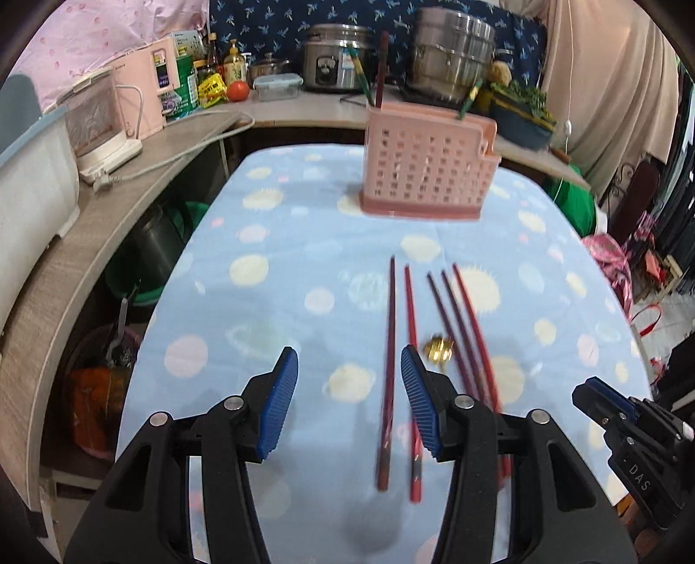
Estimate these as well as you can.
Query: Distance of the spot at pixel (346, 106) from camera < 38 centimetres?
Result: No
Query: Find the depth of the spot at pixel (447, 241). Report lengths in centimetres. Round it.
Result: About 33 centimetres
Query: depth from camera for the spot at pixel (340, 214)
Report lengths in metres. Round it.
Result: About 0.35 metres
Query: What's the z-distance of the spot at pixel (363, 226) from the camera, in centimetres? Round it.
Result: About 34 centimetres
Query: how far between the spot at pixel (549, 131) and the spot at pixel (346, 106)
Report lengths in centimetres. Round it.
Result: About 62 centimetres
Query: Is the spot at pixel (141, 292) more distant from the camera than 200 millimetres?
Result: Yes
